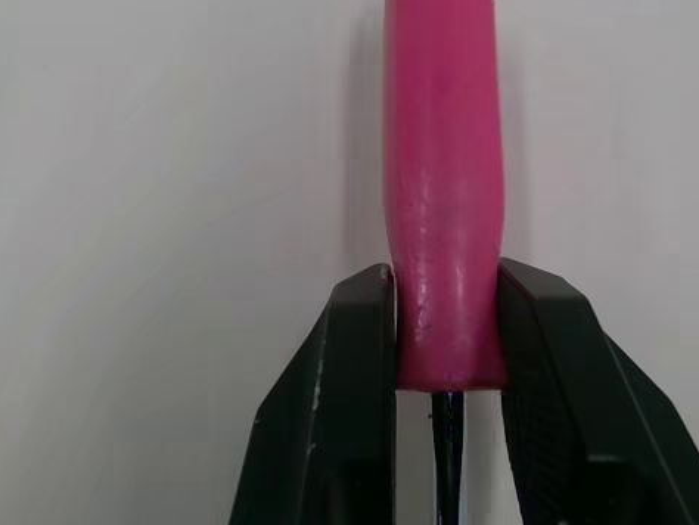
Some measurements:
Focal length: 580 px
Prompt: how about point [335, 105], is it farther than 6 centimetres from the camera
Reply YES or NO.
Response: YES

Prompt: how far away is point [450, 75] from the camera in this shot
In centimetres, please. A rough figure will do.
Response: 10 centimetres

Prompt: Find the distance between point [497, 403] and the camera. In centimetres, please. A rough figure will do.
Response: 11 centimetres

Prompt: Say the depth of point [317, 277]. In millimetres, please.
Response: 118 millimetres

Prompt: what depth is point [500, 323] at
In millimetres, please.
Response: 86 millimetres

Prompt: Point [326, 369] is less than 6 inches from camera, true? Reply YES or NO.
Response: YES

